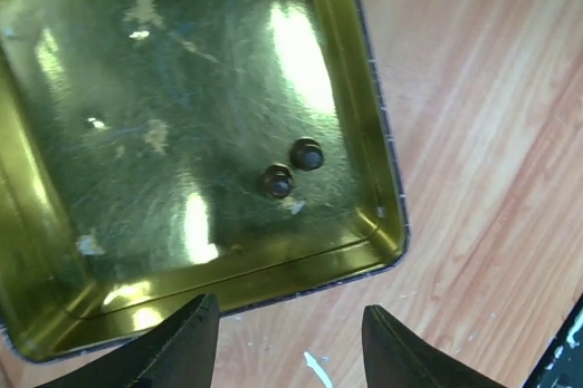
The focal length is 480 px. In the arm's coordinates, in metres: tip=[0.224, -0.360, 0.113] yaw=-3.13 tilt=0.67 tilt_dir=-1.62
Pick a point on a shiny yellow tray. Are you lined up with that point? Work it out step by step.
Shiny yellow tray: at (115, 96)
Where the gripper would land if lowered straight down: (281, 243)
Offset right in the picture ≈ -0.076 m
Offset up in the picture ≈ 0.070 m
Picture right, in the arm's axes = (cos(yaw), sin(yaw)) = (cos(-3.13), sin(-3.13)) = (-1.000, -0.012)
Picture up, in the arm's axes = (-sin(yaw), cos(yaw)) = (0.012, -1.000)
Move = offset right × picture right + offset up × picture up = -0.076 × (-1.000, -0.012) + 0.070 × (0.012, -1.000) = (0.077, -0.069) m
Target = tip + move = (0.224, -0.360) + (0.077, -0.069) = (0.301, -0.429) m
Distance to move = √(0.077² + (-0.069)²) = 0.103 m
Lined up (within 0.02 m)? 0.103 ≥ 0.02, so no
